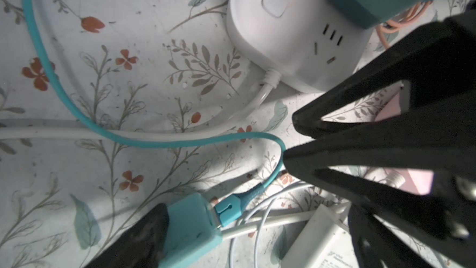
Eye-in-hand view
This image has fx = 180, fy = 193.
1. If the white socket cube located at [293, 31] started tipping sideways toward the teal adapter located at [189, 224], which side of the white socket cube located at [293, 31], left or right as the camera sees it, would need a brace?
Left.
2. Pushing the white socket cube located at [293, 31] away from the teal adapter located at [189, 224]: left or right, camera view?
Right.
